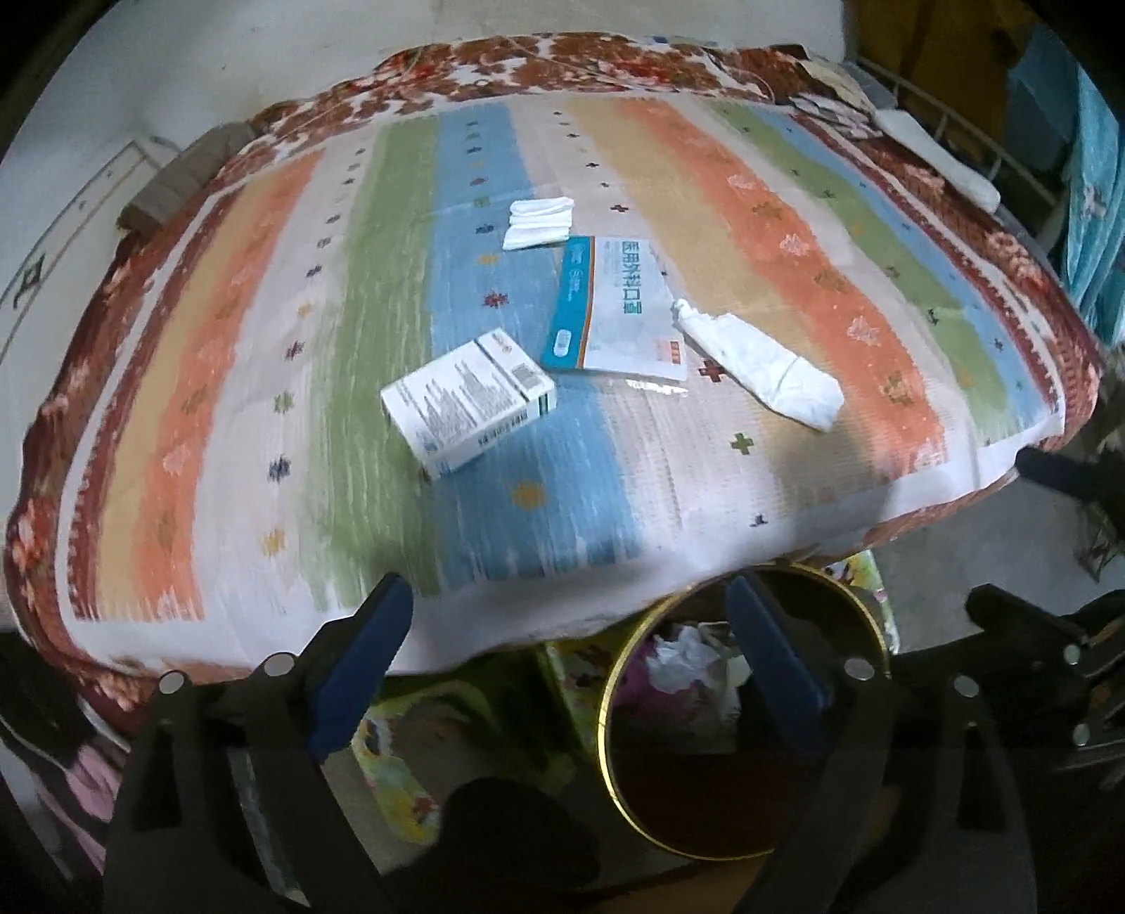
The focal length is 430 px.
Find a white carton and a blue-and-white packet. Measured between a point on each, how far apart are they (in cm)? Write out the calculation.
White carton: pixel (468, 405), depth ≈ 26.2 cm
Blue-and-white packet: pixel (619, 310), depth ≈ 32.5 cm
Gap in the image plane ≈ 13.3 cm
Depth gap = 32.5 − 26.2 = 6.3 cm
Straight-line distance = √(gap in the image plane² + depth gap²) = √(13.3² + 6.3²) = 14.7 cm
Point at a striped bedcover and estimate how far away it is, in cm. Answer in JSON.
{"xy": [282, 352], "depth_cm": 32.1}
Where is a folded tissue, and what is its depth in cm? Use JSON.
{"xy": [538, 222], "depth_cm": 37.0}
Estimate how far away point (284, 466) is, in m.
0.273
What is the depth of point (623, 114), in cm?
54.7
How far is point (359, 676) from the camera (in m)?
0.078
